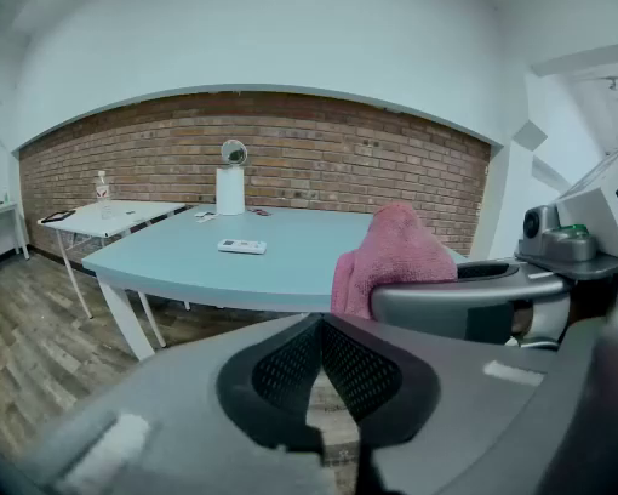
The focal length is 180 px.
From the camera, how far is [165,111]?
80.8cm

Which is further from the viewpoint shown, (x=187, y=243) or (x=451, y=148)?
(x=451, y=148)

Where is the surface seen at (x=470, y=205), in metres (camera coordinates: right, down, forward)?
(1.287, -0.299, 1.126)

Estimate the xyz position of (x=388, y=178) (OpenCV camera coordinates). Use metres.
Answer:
(0.502, -0.427, 1.038)

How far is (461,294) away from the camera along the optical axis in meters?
0.068

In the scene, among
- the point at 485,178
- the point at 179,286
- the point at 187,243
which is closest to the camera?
the point at 179,286

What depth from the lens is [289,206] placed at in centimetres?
107.9

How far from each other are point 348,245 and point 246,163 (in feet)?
2.603

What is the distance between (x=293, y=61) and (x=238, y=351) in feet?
3.765

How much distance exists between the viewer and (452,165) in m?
1.009

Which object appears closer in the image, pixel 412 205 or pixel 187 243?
pixel 187 243

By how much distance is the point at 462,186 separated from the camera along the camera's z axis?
106.7 cm

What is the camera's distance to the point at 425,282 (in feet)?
0.324

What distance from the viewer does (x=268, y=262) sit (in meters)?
0.448

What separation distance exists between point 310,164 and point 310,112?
31.0 cm

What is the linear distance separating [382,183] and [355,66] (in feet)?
2.318

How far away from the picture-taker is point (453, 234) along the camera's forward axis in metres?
1.209

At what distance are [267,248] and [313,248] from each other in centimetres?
13.6

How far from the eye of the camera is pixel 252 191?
1.034m

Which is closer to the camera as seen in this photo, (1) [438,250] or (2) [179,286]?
(1) [438,250]

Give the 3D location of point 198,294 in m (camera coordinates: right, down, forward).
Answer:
(-0.230, 0.101, 0.352)

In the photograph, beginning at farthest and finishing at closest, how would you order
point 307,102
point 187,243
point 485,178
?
point 485,178 → point 307,102 → point 187,243

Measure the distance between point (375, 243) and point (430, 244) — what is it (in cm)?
4.0
